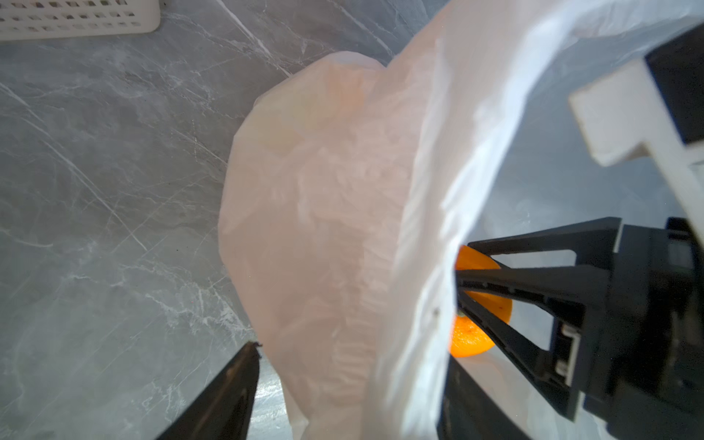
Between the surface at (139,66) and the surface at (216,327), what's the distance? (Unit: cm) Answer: 25
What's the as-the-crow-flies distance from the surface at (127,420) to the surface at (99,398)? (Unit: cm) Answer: 3
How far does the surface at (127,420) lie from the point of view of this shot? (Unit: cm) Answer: 20
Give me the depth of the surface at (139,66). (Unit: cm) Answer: 24
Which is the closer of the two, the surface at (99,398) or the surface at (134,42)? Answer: surface at (99,398)
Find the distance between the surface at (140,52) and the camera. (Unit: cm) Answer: 24
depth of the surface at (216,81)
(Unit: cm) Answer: 26
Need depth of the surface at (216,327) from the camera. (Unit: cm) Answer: 23
